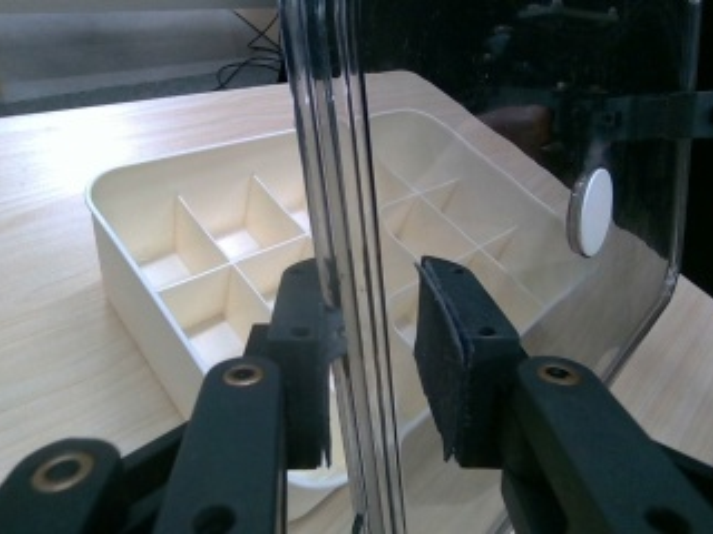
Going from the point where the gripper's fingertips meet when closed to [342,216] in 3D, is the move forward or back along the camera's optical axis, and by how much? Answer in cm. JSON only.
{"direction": "back", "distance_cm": 3.0}

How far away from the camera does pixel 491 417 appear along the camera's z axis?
0.262 feet

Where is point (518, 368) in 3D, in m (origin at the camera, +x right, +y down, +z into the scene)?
(0.024, 0.015, 0.074)

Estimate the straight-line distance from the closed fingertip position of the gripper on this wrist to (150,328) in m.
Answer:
0.155

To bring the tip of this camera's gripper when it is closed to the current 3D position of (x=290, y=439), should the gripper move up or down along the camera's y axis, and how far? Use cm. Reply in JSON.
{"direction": "down", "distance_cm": 2.1}

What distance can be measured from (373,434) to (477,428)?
0.024 meters

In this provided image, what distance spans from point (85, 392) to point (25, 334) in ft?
0.160

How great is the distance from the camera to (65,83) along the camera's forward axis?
4.464 ft

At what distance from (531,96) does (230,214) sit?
0.715 feet

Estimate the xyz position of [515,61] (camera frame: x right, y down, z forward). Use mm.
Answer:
(55, -72, 172)

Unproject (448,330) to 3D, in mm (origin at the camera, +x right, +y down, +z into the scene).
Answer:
(16, 11, 84)

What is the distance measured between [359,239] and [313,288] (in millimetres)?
16

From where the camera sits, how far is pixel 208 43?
5.772 ft

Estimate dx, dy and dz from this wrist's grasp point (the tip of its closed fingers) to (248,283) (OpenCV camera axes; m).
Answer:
(-0.062, 0.002, 0.150)

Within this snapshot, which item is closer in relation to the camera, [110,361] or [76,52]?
[110,361]

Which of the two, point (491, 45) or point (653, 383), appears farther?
point (653, 383)

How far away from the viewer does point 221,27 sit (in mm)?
1868

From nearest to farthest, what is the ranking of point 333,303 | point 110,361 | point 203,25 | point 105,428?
point 333,303 < point 105,428 < point 110,361 < point 203,25

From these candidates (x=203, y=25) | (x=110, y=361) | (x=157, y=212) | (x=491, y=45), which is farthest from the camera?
(x=203, y=25)

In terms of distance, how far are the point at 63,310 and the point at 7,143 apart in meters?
0.159

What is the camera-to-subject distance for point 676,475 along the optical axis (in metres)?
0.053

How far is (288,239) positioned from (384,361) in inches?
9.45

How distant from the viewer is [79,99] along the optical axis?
4.417 ft

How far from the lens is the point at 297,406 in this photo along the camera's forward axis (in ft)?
0.257

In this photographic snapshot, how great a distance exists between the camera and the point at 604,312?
9.49 inches

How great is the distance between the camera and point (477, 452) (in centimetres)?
8.2

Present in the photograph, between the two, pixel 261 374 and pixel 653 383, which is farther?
pixel 653 383
